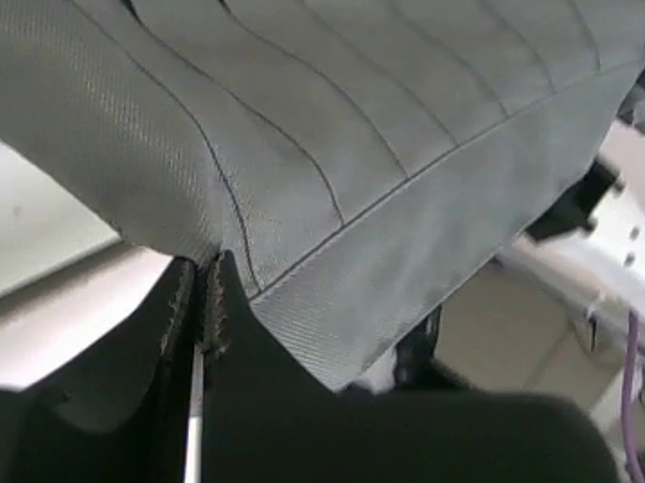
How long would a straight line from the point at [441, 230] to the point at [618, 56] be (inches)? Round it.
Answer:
7
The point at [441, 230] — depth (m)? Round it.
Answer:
0.23
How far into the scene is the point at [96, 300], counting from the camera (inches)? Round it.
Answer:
14
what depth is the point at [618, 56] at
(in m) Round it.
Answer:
0.35
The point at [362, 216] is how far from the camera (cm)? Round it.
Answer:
19
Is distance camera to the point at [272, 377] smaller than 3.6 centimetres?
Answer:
Nope
